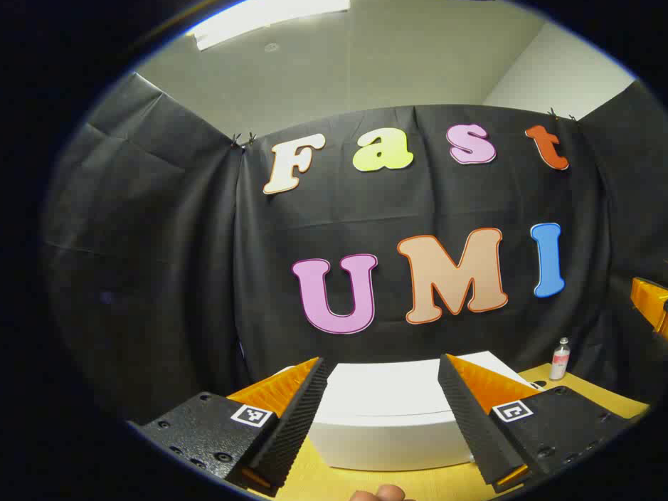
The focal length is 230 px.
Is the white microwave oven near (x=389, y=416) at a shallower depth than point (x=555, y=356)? Yes.
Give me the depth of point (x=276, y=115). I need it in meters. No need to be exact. About 1.08 m from the camera.
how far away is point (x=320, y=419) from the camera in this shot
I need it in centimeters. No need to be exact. Close to 26 cm.
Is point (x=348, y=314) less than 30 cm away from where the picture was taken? No.
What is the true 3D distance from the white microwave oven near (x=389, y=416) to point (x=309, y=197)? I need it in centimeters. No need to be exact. Around 76 cm.
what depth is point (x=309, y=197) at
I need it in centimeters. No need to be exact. Somewhere near 79 cm.
